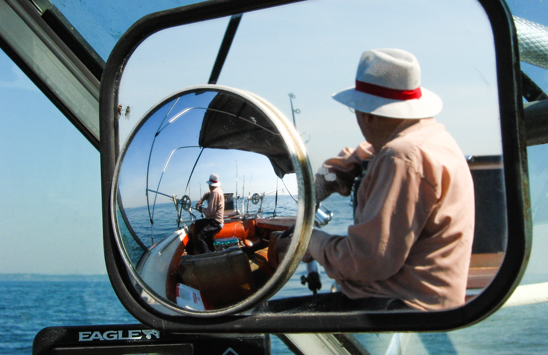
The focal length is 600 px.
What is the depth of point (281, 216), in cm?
24.8
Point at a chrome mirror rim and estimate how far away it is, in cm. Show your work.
Pixel: (301, 219)
Edges: (212, 316), (259, 97)
Size in pixels = sqrt((259 - 212)^2 + (316 - 97)^2) = 224 px
Physical size: about 9.5 cm
Depth = focal length * physical size / size in pixels = 600 * 9.5 / 224 = 25.4 cm
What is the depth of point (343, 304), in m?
0.263
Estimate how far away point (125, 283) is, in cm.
31.1
